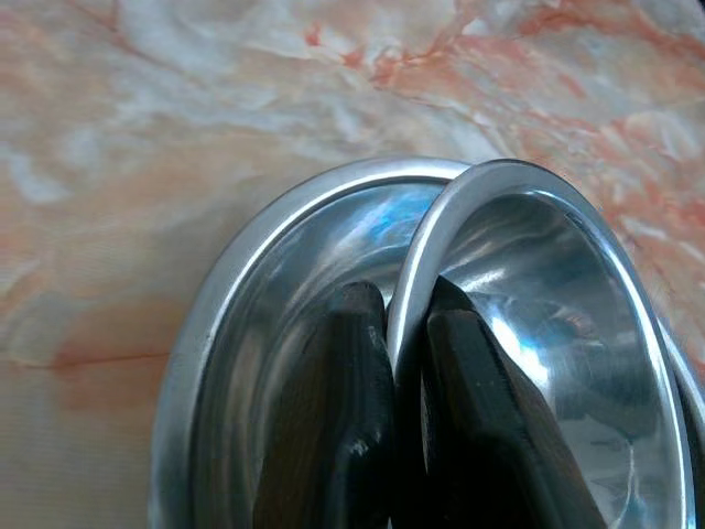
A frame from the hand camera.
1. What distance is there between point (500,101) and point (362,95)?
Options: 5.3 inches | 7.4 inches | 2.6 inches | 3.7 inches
3.7 inches
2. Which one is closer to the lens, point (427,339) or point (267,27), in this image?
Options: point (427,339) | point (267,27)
point (427,339)
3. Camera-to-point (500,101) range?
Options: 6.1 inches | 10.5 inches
10.5 inches
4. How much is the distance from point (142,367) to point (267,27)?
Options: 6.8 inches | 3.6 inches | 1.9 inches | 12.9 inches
6.8 inches
